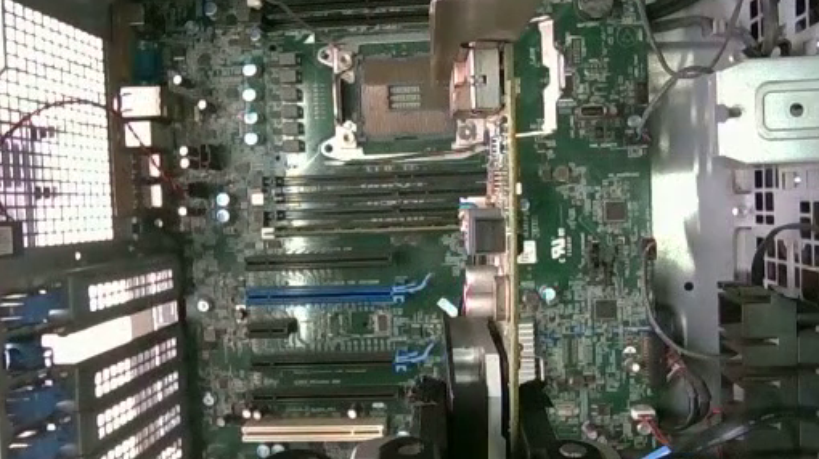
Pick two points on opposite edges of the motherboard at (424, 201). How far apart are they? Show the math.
True span ≈ 30.0 cm
Edge pixels: (159, 223), (647, 184)
Apparent span = sqrt((647 - 159)^2 + (223 - 184)^2) = 490 px
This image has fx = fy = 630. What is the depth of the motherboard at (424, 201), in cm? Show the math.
Depth = focal length * true span / apparent span = 630 * 30.0 / 490 = 38.6 cm
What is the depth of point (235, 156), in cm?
39.3
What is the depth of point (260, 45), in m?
0.39
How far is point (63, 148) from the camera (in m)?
0.32
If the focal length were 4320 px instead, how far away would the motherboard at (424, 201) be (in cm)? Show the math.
Depth = focal length * true span / apparent span = 4320 * 30.0 / 490 = 264.5 cm
